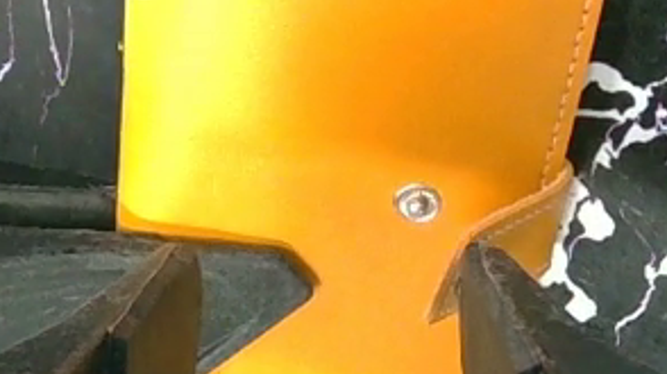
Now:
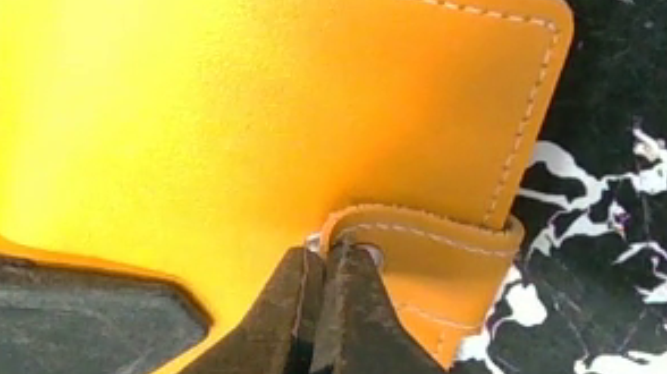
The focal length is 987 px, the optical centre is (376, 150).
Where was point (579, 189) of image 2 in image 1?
[628, 100]
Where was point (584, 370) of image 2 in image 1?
[654, 274]
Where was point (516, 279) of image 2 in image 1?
[584, 197]
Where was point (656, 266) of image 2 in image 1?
out of view
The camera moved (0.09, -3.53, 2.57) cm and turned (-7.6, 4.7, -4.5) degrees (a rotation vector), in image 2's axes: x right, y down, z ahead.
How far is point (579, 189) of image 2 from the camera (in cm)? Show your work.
Match in image 1: (628, 100)
Lens distortion: small
Without the rotation = (628, 100) rotated by (7.6, -4.7, 4.5) degrees = (555, -14)
Disparity in y = -14 − 189 = -203 px
Pixels from centre = -14 − 150 = -164 px
Depth = (focal length × move down − pixels from centre × move ahead) ÷ disparity = (987 × (-3.53) − (-164) × 2.57) ÷ (-203) = (-3484.11 − (-421.48)) ÷ (-203) = -3062.63 ÷ (-203) = 15.1 cm
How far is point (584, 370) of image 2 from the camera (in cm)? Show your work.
Match in image 1: (654, 274)
Lens distortion: small
Without the rotation = (654, 274) rotated by (7.6, -4.7, 4.5) degrees = (561, 159)
Disparity in y = 159 − 370 = -211 px
Pixels from centre = 159 − 150 = 9 px
Depth = (focal length × move down − pixels from centre × move ahead) ÷ disparity = (987 × (-3.53) − 9 × 2.57) ÷ (-211) = (-3484.11 − 23.13) ÷ (-211) = -3507.24 ÷ (-211) = 16.6 cm
